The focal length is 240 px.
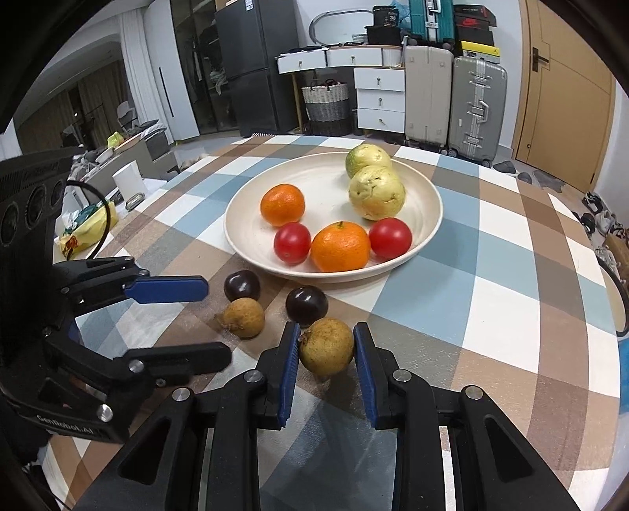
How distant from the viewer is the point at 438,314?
0.503ft

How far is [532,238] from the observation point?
19.2cm

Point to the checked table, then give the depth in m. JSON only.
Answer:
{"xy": [511, 275], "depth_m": 0.165}

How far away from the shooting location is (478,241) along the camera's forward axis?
196 millimetres

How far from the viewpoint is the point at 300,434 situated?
11.2 centimetres

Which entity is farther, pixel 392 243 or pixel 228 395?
pixel 392 243

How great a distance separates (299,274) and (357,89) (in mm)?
1833

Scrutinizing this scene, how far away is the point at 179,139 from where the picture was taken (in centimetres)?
264.5

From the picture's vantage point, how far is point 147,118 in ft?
7.18

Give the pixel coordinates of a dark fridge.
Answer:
(252,67)

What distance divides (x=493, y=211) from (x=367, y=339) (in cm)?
23.8

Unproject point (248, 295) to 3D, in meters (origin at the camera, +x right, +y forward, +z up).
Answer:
(-0.054, 0.161, -0.016)

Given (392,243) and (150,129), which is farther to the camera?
(150,129)

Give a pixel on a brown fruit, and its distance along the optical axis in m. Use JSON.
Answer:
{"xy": [326, 346], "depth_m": 0.106}

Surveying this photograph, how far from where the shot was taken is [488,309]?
5.88 inches

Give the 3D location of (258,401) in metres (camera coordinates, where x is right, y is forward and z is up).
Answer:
(-0.022, 0.069, -0.043)

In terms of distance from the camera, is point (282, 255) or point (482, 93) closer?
point (282, 255)

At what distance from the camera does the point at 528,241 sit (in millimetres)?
190

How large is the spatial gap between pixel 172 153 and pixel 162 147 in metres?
0.11

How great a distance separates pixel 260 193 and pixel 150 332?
0.19 meters
